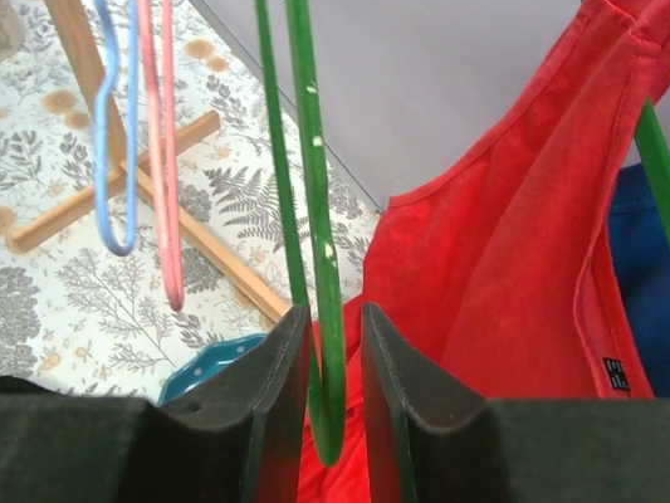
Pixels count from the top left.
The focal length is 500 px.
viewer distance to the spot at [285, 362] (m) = 0.097
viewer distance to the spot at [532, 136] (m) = 0.284
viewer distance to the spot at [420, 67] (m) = 0.463
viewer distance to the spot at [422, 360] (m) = 0.098
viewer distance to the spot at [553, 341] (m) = 0.268
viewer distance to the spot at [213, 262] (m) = 0.533
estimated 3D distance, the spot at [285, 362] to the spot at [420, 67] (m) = 0.424
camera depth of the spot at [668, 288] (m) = 0.224
